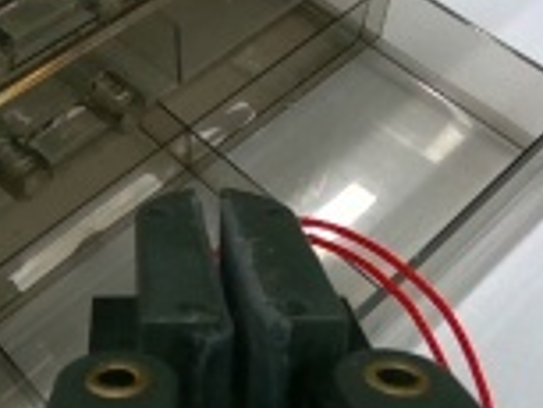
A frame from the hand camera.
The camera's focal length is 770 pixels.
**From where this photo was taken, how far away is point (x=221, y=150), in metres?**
It's roughly 0.224m from the lens.

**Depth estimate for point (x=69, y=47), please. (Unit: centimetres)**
Roughly 14.8cm.

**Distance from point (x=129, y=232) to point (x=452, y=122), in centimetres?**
Just about 10.2cm.

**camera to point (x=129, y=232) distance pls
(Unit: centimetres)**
The camera is 20.7cm from point (x=129, y=232).

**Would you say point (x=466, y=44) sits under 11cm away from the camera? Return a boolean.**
false

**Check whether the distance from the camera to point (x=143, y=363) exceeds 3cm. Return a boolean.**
true

